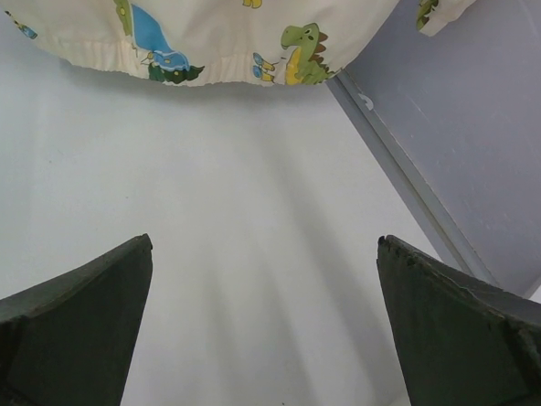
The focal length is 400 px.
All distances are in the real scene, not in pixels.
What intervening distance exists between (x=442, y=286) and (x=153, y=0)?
24.3cm

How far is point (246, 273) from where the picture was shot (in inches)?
10.06

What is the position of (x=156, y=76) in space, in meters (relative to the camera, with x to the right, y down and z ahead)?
(-0.088, -0.097, 0.301)

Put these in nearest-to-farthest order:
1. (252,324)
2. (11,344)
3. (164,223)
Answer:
(11,344), (252,324), (164,223)

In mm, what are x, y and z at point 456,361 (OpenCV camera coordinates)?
(41, 35, 88)

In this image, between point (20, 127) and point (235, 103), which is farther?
point (235, 103)

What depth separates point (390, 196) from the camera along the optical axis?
1.081 feet

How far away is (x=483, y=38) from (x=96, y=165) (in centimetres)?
32.7

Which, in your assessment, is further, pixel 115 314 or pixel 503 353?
pixel 115 314

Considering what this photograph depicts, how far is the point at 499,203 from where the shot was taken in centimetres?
34.1

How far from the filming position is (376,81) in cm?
45.5

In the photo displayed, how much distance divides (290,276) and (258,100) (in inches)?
7.30

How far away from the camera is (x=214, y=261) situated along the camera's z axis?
0.256 metres

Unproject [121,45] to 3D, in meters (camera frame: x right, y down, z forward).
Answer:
(-0.109, -0.116, 0.286)

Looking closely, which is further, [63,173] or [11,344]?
[63,173]

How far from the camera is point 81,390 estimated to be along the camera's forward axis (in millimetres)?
94

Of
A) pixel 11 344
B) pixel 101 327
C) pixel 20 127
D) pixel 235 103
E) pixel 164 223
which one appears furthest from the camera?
pixel 235 103

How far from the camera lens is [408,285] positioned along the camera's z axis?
0.385 feet

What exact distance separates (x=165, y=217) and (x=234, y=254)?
0.054 metres

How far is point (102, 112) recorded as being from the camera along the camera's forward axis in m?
0.320

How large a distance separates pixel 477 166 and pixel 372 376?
22.2 centimetres

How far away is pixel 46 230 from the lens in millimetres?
244

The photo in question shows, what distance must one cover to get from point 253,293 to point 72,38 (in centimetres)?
21.8
